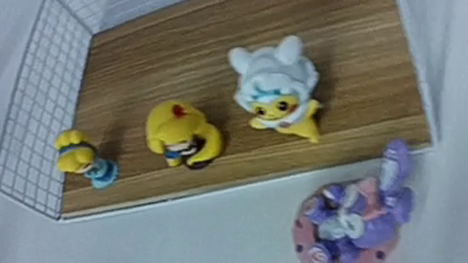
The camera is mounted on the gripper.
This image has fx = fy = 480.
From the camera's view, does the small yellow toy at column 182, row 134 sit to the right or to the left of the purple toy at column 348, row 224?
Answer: left
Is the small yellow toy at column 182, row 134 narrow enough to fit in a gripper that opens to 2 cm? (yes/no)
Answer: No
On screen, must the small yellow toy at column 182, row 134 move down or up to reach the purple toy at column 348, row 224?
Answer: down
